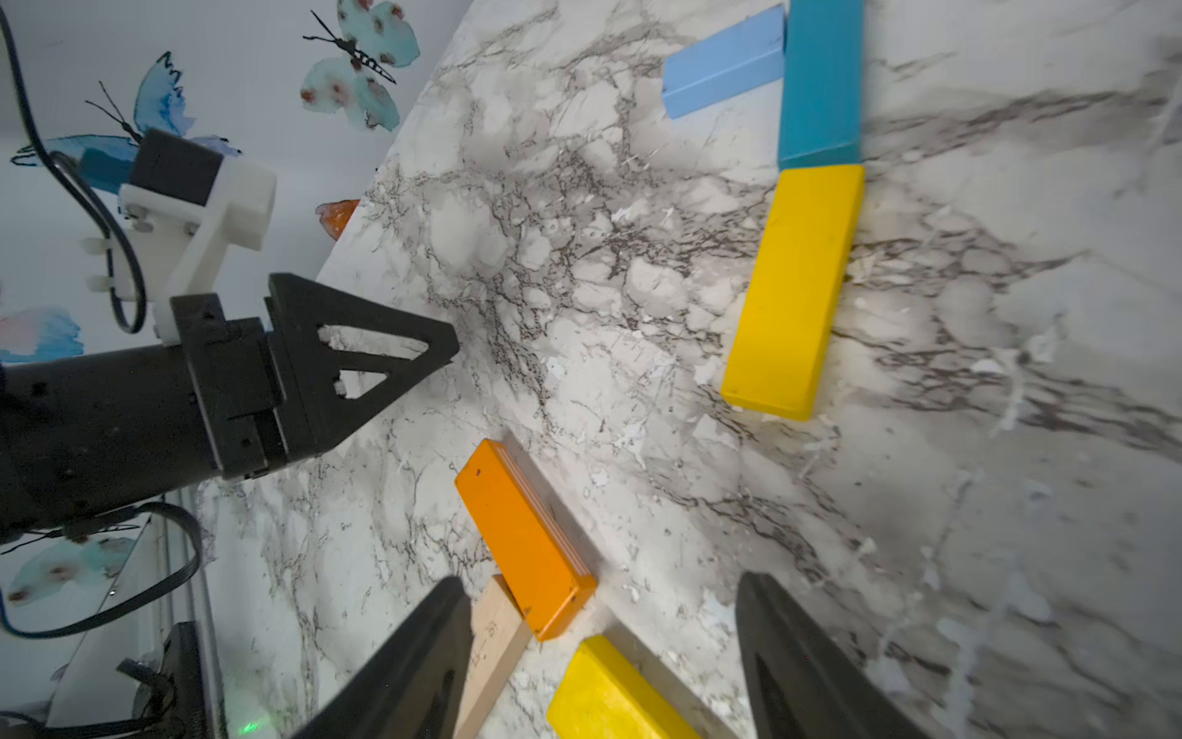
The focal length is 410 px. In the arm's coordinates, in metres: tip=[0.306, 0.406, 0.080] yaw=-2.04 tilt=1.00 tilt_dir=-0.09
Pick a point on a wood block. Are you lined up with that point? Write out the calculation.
Wood block: pixel (502, 632)
Where the gripper would land, going straight down: (694, 592)
Error right in the picture ≈ -0.080 m
Error up in the picture ≈ -0.016 m
Picture right, in the arm's axes = (cos(yaw), sin(yaw)) = (cos(-2.04), sin(-2.04)) = (-0.452, -0.892)
Picture up, in the arm's axes = (-sin(yaw), cos(yaw)) = (0.892, -0.452)
Move = error right × picture right + error up × picture up = -0.080 × (-0.452, -0.892) + (-0.016) × (0.892, -0.452) = (0.022, 0.079) m
New position = tip + move = (0.306, 0.406) + (0.022, 0.079) = (0.328, 0.485) m
Length of the move = √(0.022² + 0.079²) = 0.082 m
Lined up (within 0.02 m)? 0.082 ≥ 0.02, so no
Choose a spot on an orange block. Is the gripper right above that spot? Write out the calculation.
Orange block: pixel (548, 576)
Where the gripper would land, going straight down: (694, 592)
Error right in the picture ≈ -0.057 m
Error up in the picture ≈ 0.005 m
Picture right, in the arm's axes = (cos(yaw), sin(yaw)) = (cos(-2.04), sin(-2.04)) = (-0.452, -0.892)
Picture up, in the arm's axes = (-sin(yaw), cos(yaw)) = (0.892, -0.452)
Move = error right × picture right + error up × picture up = -0.057 × (-0.452, -0.892) + 0.005 × (0.892, -0.452) = (0.030, 0.049) m
New position = tip + move = (0.306, 0.406) + (0.030, 0.049) = (0.336, 0.455) m
Length of the move = √(0.030² + 0.049²) = 0.057 m
Lined up (within 0.02 m)? 0.057 ≥ 0.02, so no
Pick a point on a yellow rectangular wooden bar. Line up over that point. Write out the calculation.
Yellow rectangular wooden bar: pixel (782, 340)
Where the gripper would land, going straight down: (694, 592)
Error right in the picture ≈ 0.046 m
Error up in the picture ≈ 0.076 m
Picture right, in the arm's axes = (cos(yaw), sin(yaw)) = (cos(-2.04), sin(-2.04)) = (-0.452, -0.892)
Picture up, in the arm's axes = (-sin(yaw), cos(yaw)) = (0.892, -0.452)
Move = error right × picture right + error up × picture up = 0.046 × (-0.452, -0.892) + 0.076 × (0.892, -0.452) = (0.047, -0.075) m
New position = tip + move = (0.306, 0.406) + (0.047, -0.075) = (0.353, 0.331) m
Length of the move = √(0.047² + (-0.075)²) = 0.089 m
Lined up before the move (within 0.02 m)? 0.089 ≥ 0.02, so no
